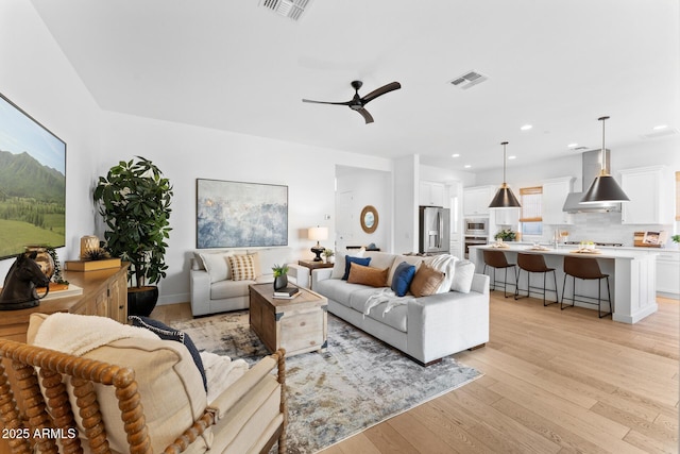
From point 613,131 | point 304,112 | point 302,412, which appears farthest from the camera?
point 613,131

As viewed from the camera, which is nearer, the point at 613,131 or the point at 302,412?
the point at 302,412

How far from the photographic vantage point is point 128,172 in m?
3.60

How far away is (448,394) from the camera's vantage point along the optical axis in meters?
2.22

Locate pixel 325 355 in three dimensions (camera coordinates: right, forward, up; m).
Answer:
(-0.14, 2.83, -1.22)

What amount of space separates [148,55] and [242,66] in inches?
32.6

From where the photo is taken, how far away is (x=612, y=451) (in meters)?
1.69

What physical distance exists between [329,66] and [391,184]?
429 cm

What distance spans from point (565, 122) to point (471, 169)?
3.83m

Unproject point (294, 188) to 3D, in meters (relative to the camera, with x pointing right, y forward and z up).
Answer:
(-0.85, 5.62, 0.72)

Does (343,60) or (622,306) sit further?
(622,306)

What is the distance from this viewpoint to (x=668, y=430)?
1.86 meters

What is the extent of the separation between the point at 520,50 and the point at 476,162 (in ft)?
16.2

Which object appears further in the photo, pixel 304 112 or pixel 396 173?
pixel 396 173

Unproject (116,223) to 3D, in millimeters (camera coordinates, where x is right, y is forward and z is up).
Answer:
(-2709, 3605, 39)

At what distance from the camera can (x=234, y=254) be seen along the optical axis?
4.52m

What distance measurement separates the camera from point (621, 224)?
19.6ft

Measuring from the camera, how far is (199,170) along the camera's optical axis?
4.72 meters

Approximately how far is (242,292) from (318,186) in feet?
8.59

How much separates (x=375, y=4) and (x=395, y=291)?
2606mm

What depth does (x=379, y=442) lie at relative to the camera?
1.75 metres

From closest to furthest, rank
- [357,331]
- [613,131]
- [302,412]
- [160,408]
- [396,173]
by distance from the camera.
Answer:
[160,408], [302,412], [357,331], [613,131], [396,173]

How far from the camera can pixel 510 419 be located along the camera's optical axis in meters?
1.96
